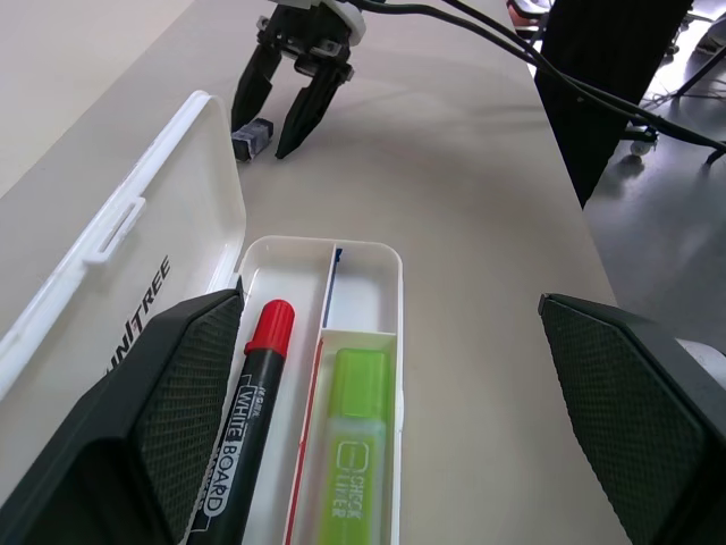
- Looking at this photo, what's the depth of point (256, 489) in millimetres?
= 170
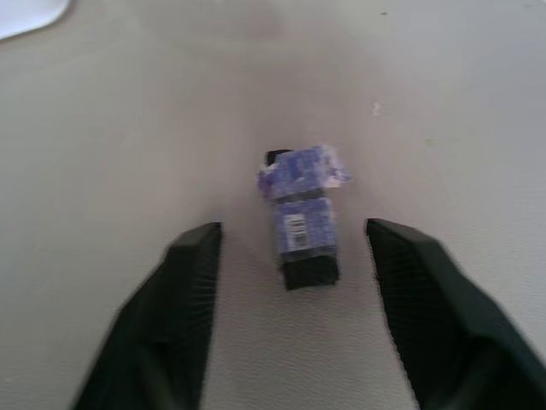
- Looking at this photo, what's the depth of point (297, 272) in millimetres?
= 93
